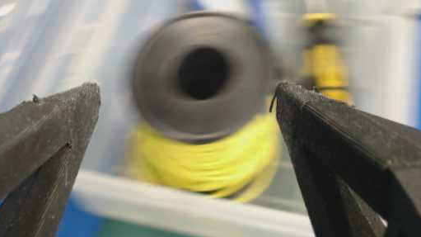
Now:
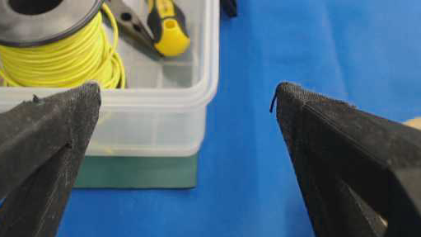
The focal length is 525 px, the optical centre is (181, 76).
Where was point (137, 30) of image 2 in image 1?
hidden
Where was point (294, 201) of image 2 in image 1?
out of view
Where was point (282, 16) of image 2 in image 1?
out of view
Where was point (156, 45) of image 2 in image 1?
hidden
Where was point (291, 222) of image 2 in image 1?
out of view
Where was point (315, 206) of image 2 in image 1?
on the gripper
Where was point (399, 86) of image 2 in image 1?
out of view
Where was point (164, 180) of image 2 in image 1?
out of view
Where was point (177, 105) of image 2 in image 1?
out of view
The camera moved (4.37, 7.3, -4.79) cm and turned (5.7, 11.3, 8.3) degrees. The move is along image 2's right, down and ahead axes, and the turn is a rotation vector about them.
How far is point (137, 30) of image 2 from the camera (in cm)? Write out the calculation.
In image 1: hidden, so can't triangulate
Depth ≈ 39.2 cm
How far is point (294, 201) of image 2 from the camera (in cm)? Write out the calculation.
In image 1: out of view, so can't triangulate
Depth ≈ 31.3 cm
